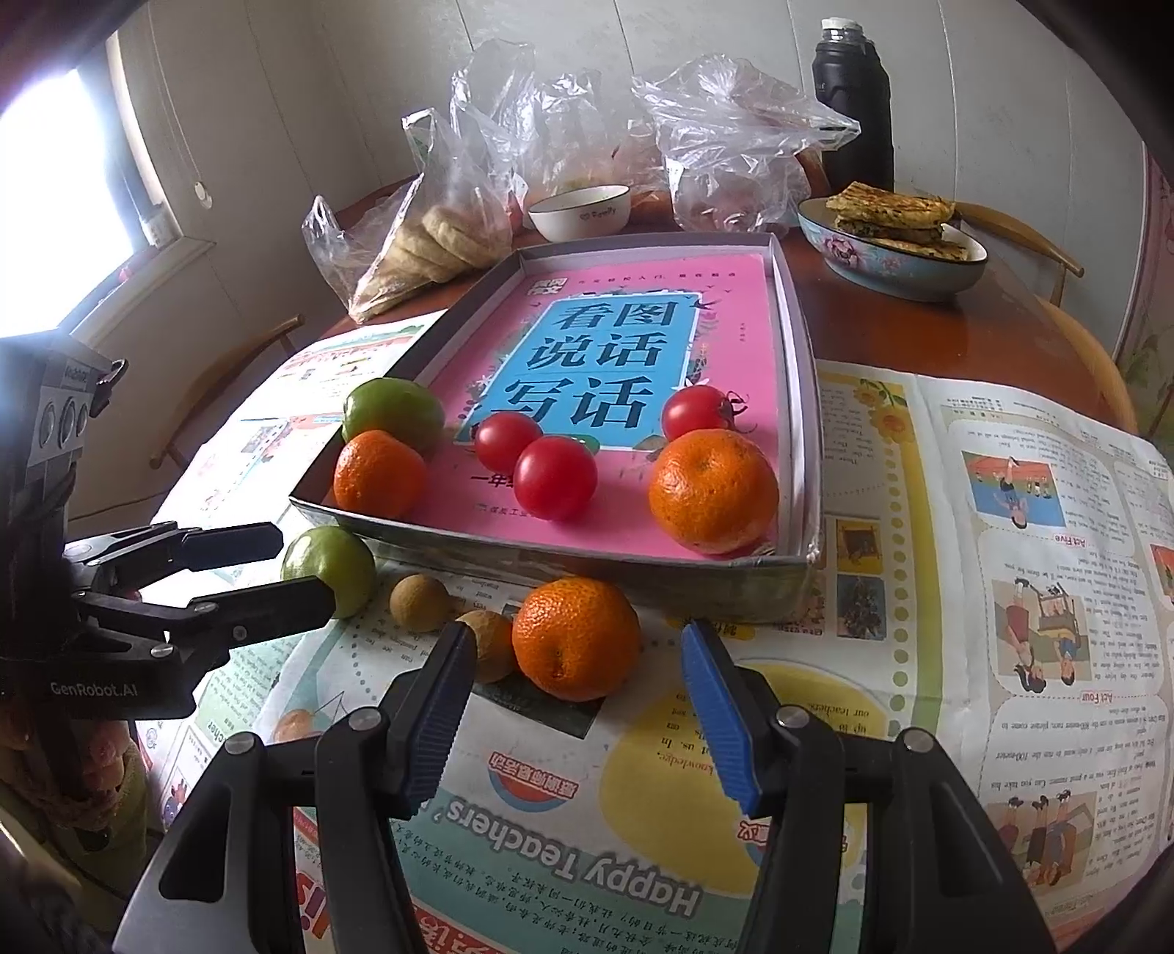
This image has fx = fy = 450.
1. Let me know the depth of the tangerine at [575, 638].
Roughly 12.2 centimetres.
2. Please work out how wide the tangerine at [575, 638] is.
Roughly 3.8 centimetres.
